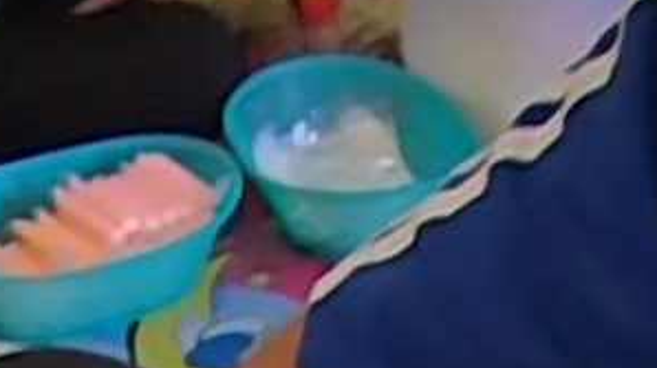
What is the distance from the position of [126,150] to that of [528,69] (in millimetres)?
428

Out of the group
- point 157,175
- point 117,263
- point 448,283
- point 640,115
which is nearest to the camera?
point 640,115

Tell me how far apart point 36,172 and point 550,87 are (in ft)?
1.74

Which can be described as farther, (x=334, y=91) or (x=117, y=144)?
(x=334, y=91)

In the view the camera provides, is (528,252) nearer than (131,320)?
Yes

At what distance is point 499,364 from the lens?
14.83 inches

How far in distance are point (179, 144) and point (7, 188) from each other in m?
0.18

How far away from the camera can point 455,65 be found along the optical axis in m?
1.64

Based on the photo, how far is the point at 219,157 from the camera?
5.003ft

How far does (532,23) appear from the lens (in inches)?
63.48

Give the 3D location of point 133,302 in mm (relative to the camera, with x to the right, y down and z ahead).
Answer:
(-181, 111, 1398)

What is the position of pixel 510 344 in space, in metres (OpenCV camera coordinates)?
(0.044, 0.039, 0.374)

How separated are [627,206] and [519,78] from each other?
1.26 m

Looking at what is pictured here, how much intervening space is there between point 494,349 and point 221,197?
1104 millimetres

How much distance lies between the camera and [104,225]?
4.621 ft

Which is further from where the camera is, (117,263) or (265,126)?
(265,126)

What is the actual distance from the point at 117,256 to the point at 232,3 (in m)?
0.83

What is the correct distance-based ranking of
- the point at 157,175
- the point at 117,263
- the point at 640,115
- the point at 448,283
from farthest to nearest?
the point at 157,175 > the point at 117,263 > the point at 448,283 > the point at 640,115

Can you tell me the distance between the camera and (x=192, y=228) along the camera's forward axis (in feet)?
4.72

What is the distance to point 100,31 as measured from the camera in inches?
72.74

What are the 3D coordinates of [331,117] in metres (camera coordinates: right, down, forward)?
(0.004, -0.073, 1.682)

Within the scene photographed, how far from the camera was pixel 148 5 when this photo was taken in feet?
6.22

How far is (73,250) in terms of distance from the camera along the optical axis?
4.402 feet
